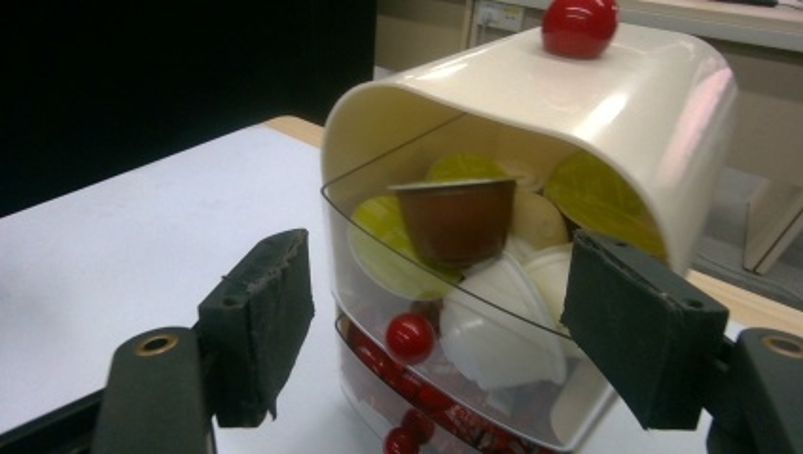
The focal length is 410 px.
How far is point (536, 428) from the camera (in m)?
0.148
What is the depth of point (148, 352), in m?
0.061
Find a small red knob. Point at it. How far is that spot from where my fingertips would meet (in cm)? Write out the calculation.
Where the fingertips would meet: at (433, 250), depth ~ 11.2 cm
Small red knob: at (410, 337), depth ~ 13.4 cm
Forward = object depth - fingertip depth = 13.4 - 11.2 = 2.2 cm
Right of the fingertips ~ -0.6 cm
Down from the fingertips ~ 3.0 cm
Total distance = sqrt(forward**2 + right**2 + down**2) = sqrt(2.2**2 + (-0.6)**2 + 3.0**2) = 3.8 cm
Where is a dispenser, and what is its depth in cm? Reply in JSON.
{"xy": [605, 104], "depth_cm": 11.6}
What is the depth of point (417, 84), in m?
0.123
